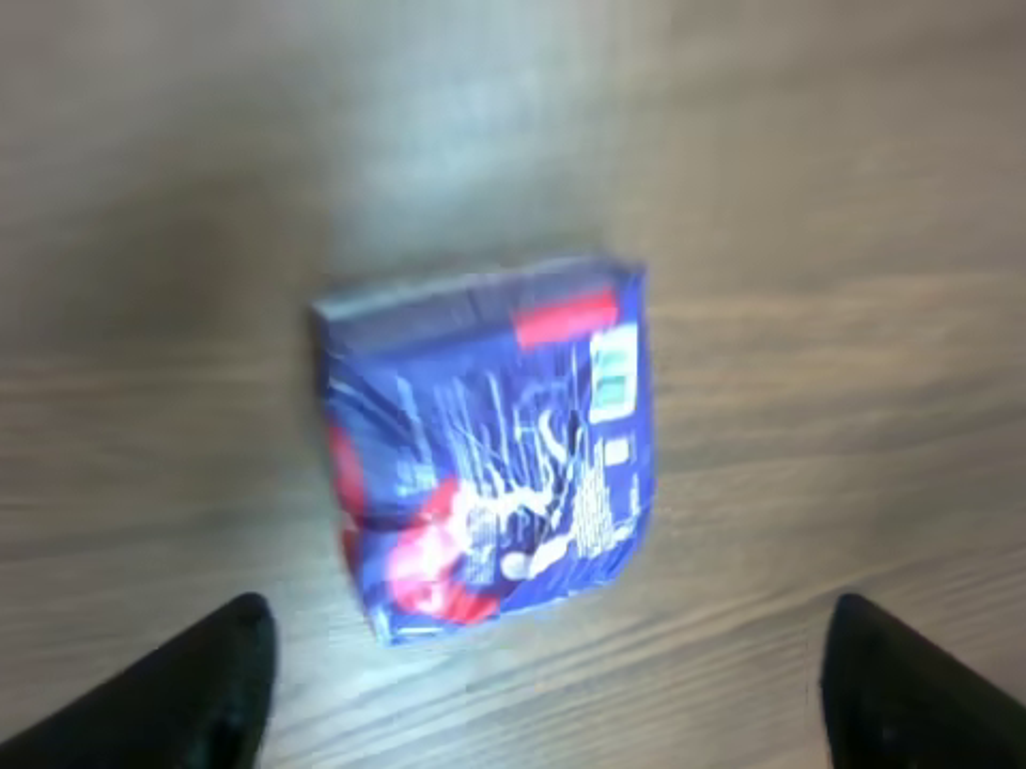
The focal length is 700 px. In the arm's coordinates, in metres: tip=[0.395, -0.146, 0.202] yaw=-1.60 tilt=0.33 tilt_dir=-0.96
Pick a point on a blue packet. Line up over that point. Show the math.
Blue packet: pixel (484, 383)
Going straight down, the gripper lands at: (415, 375)
Gap right in the image ≈ 0.024 m
Gap up in the image ≈ -0.004 m
Image right, in the arm's axes = (cos(yaw), sin(yaw)) = (cos(-1.60), sin(-1.60)) = (-0.029, -1.000)
Image up, in the arm's axes = (-sin(yaw), cos(yaw)) = (1.000, -0.029)
Move = gap right × image right + gap up × image up = 0.024 × (-0.029, -1.000) + (-0.004) × (1.000, -0.029) = (-0.005, -0.024) m
New position = tip + move = (0.395, -0.146) + (-0.005, -0.024) = (0.390, -0.170) m
Distance to move = √((-0.005)² + (-0.024)²) = 0.025 m
Lined up already (within 0.02 m)? 0.025 ≥ 0.02, so no
